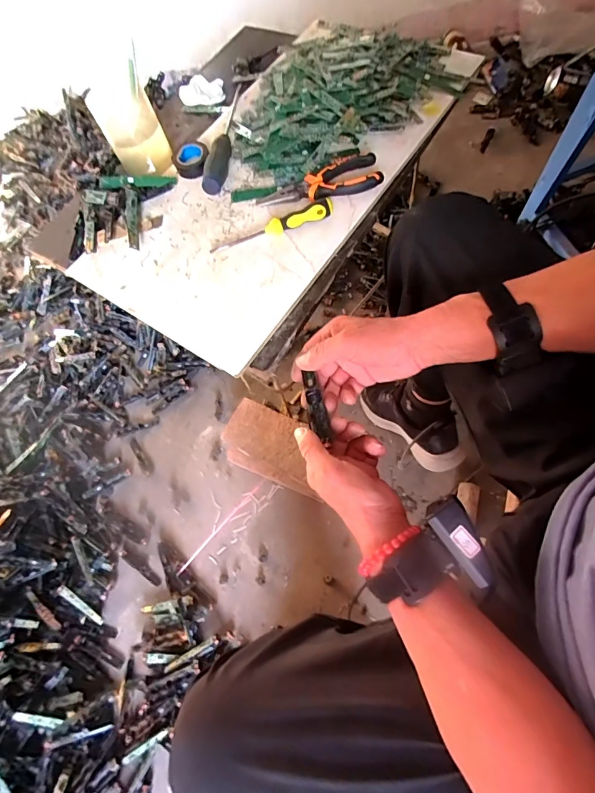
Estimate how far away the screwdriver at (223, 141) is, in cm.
57.8
